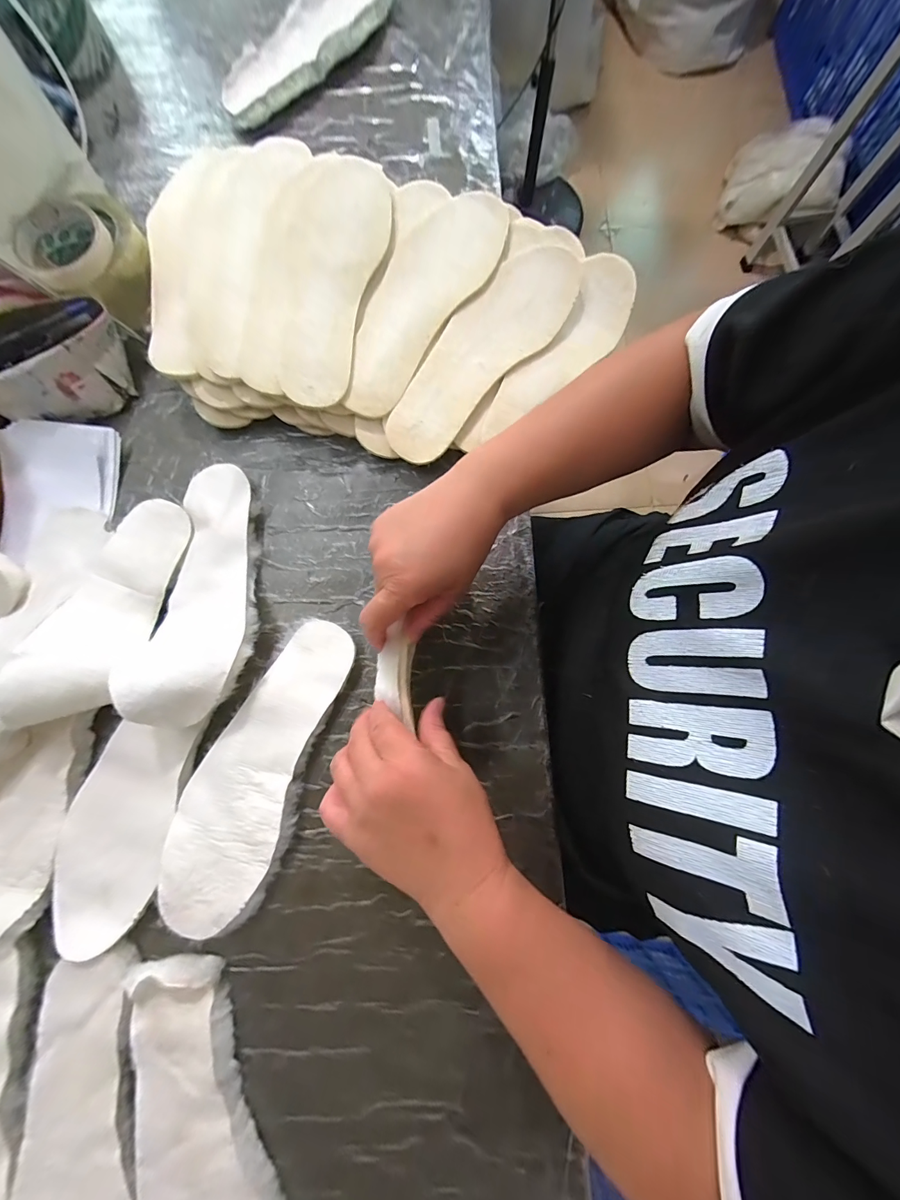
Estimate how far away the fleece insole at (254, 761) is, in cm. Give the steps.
Edges: (312, 620), (182, 937)
True span ≈ 30.6 cm
Apparent span = √((312 − 182)² + (937 − 620)²) = 343 px
Focal length ≈ 410 px
Depth = focal length × true span ÷ apparent span = 410 × 30.6 ÷ 343 = 36.6 cm
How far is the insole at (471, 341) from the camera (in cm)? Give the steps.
Edges: (574, 253), (391, 446)
True span ≈ 26.7 cm
Apparent span = √((574 − 391)² + (446 − 253)²) = 266 px
Depth = focal length × true span ÷ apparent span = 410 × 26.7 ÷ 266 = 41.2 cm
